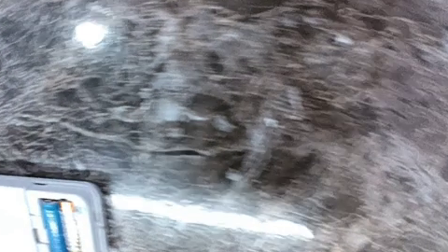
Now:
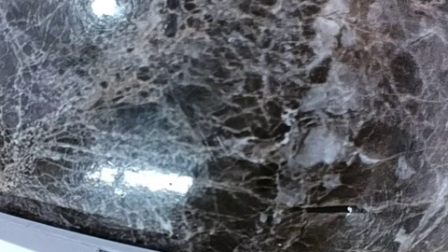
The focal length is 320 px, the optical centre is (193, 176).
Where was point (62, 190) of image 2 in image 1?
[20, 146]
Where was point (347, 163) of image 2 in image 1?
[181, 120]
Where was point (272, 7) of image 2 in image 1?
[133, 32]
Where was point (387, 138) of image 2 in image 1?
[206, 103]
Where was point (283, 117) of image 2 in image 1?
[140, 93]
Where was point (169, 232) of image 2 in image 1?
[81, 172]
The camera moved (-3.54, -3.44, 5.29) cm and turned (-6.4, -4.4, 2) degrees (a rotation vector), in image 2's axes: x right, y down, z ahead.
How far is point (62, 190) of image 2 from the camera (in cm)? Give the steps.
Same point in image 1: (20, 146)
Lens distortion: too large to triangulate
Depth by eye: about 10.1 cm
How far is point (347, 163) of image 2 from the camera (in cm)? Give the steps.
Same point in image 1: (181, 120)
Lens distortion: too large to triangulate
Depth by eye: about 7.5 cm
